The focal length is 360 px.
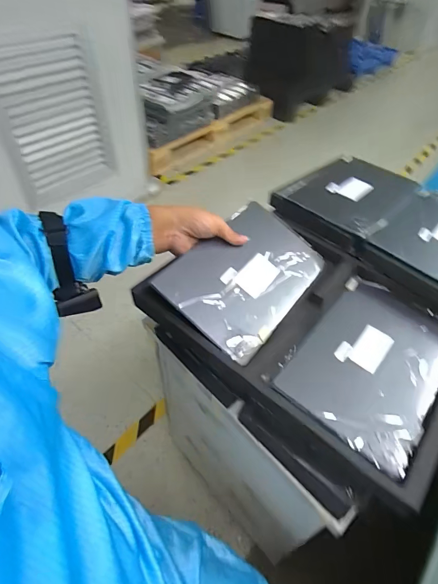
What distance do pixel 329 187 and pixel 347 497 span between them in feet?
1.642

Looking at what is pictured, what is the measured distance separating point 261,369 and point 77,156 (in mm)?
1350

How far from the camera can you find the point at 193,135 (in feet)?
6.382

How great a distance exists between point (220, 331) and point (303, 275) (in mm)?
179

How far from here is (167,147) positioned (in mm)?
1804

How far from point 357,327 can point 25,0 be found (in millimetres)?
1248

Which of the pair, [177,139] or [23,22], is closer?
[23,22]

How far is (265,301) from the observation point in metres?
0.520

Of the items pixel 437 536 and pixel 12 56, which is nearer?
pixel 437 536

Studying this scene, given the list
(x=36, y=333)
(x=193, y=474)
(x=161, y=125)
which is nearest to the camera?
(x=36, y=333)

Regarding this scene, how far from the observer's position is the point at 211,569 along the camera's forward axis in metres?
0.494

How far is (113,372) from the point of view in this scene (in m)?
1.167

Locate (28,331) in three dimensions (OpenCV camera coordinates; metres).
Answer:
(-0.171, 0.036, 0.336)

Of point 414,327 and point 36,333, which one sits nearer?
point 36,333

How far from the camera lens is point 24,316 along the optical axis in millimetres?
342

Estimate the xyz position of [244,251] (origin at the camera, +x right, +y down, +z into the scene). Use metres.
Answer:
(0.042, -0.064, 0.551)

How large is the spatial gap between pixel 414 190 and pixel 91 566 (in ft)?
2.418

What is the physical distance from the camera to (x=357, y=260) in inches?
22.76

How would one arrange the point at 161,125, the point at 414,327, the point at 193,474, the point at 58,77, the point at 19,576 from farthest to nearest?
the point at 161,125 > the point at 58,77 > the point at 193,474 > the point at 414,327 > the point at 19,576

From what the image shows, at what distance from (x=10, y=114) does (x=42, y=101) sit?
115 mm

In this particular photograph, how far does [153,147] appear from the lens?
1.809 m

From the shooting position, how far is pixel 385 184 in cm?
68.1

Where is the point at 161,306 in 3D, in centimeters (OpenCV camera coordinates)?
(-7.6, 1.8, 49.1)
